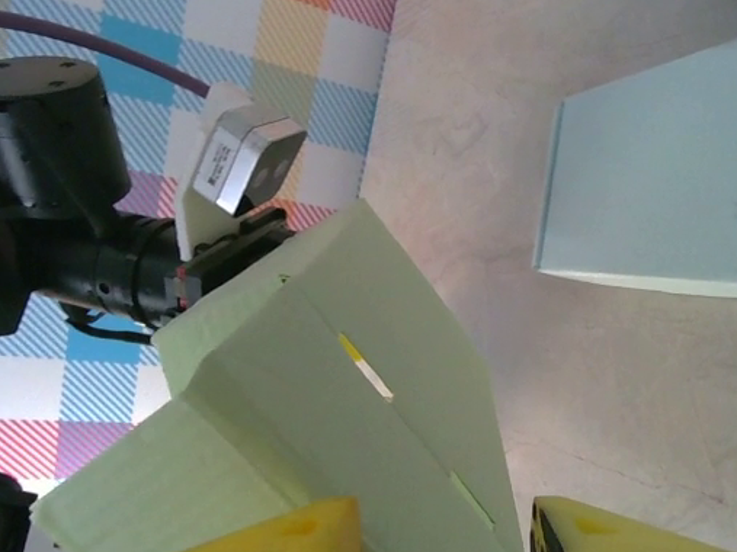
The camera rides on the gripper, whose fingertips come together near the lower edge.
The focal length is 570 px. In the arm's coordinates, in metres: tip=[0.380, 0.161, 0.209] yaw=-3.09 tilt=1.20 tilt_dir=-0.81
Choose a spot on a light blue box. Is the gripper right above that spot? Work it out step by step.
Light blue box: at (691, 179)
Where the gripper would land: right of the image
Offset right in the image ≈ -0.048 m
Offset up in the image ≈ 0.137 m
Image right, in the arm's axes = (cos(yaw), sin(yaw)) = (cos(-3.09), sin(-3.09)) = (-0.999, -0.052)
Image up, in the arm's axes = (-sin(yaw), cos(yaw)) = (0.052, -0.999)
Move = offset right · image right + offset up · image up = -0.048 · (-0.999, -0.052) + 0.137 · (0.052, -0.999) = (0.055, -0.134) m
Goal = tip + move = (0.380, 0.161) + (0.055, -0.134) = (0.435, 0.027) m
Distance to move = √(0.055² + (-0.134)²) = 0.145 m
Lined up (within 0.02 m)? 0.145 ≥ 0.02, so no
